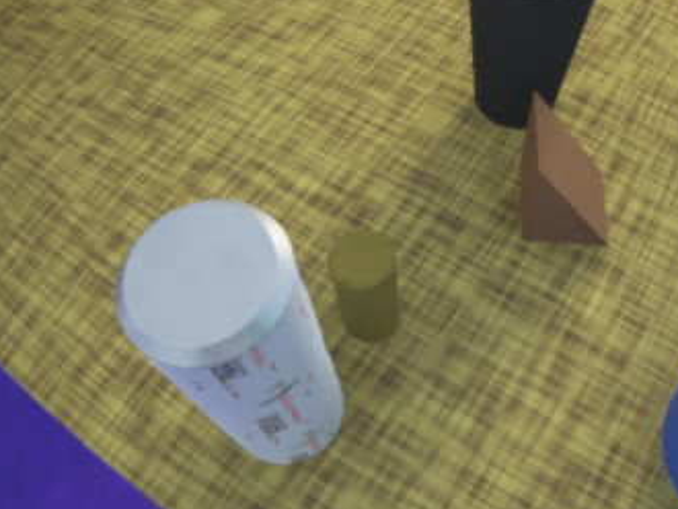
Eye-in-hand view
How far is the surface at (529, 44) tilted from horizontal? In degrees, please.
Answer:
84°
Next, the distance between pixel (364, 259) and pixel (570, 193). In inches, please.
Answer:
4.2 inches
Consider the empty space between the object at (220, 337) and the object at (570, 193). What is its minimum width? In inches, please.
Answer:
4.5 inches
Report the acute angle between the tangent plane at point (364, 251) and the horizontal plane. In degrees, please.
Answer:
0°
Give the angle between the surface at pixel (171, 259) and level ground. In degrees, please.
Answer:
0°
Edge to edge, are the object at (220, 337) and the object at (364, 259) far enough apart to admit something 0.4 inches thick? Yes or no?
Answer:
Yes
